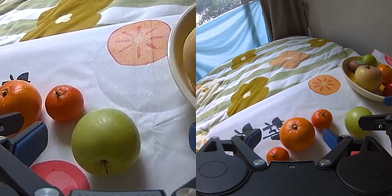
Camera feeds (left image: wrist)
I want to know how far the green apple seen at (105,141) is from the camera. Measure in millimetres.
169
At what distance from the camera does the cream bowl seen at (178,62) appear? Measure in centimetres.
21.6
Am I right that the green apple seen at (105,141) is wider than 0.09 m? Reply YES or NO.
NO
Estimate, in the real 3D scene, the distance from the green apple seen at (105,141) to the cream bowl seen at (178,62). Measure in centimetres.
9.9
